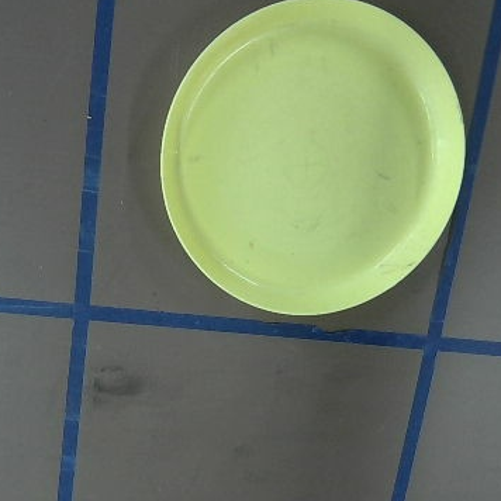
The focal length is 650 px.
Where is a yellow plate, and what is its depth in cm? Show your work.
Location: (314, 140)
Edge pixels: (161, 155), (463, 155)
Size in the image = 463 − 161 = 302 px
Real size ≈ 18.5 cm
Depth = focal length × real size / size in the image = 650 × 18.5 / 302 = 39.8 cm
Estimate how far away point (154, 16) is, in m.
0.379
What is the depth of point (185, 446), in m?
0.448
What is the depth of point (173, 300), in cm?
42.2
